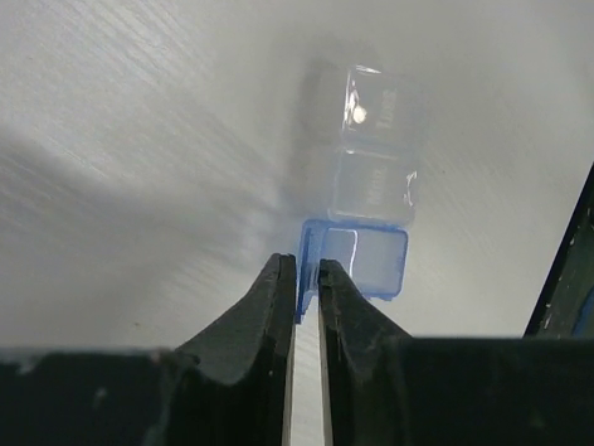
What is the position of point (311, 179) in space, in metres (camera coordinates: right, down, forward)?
(0.006, -0.017, 0.198)

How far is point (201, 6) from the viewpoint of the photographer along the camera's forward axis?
0.519 ft

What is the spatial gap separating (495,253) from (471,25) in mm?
134

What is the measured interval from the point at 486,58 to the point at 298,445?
215 millimetres

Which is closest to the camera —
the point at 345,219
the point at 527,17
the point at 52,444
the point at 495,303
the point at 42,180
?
the point at 52,444

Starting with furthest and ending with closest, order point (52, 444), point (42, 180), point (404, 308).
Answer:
point (404, 308), point (42, 180), point (52, 444)

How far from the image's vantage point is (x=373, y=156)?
0.713ft

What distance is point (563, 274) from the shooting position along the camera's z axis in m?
0.36

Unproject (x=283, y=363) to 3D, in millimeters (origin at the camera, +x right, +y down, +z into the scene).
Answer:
(-2, 22, 78)

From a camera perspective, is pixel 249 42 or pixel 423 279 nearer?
pixel 249 42

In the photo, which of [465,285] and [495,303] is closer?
[465,285]

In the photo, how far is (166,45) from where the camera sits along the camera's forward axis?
0.15 metres

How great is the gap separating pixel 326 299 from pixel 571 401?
0.08m

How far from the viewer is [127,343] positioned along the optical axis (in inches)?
6.37

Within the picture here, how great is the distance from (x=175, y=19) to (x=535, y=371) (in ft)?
0.50

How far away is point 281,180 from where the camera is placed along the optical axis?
0.619ft

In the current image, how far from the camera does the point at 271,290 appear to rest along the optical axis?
0.11 meters

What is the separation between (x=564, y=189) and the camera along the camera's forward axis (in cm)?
34.4

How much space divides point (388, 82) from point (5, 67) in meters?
0.15

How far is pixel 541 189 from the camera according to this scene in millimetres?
321

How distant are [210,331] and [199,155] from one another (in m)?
0.09

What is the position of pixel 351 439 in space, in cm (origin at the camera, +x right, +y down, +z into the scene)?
(0.6, 2.4, 5.6)

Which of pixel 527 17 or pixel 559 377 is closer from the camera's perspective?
pixel 559 377
